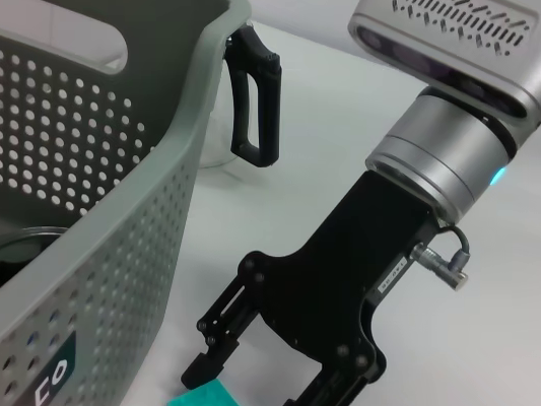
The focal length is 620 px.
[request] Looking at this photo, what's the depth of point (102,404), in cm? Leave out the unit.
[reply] 26.0
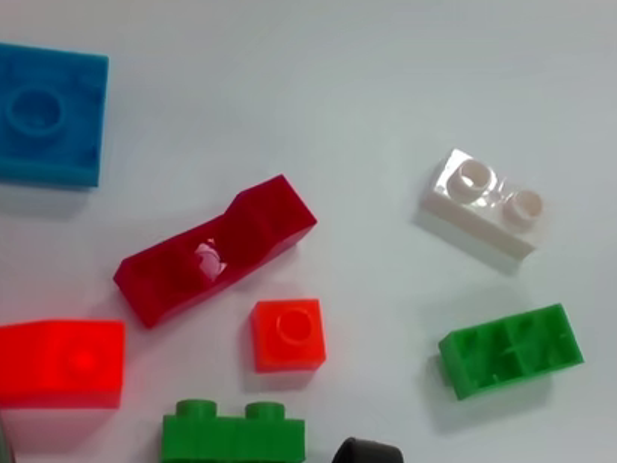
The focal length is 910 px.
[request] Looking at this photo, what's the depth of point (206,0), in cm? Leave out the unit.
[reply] 25.4
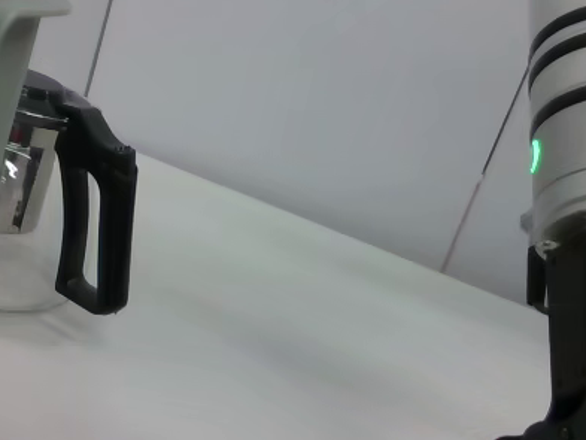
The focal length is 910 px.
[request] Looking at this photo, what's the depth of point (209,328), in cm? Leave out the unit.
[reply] 55.9
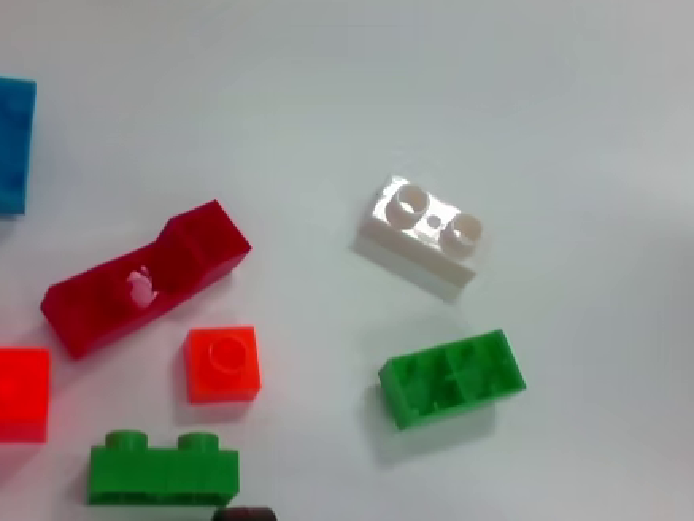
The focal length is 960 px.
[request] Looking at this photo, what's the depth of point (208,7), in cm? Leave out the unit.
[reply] 26.9
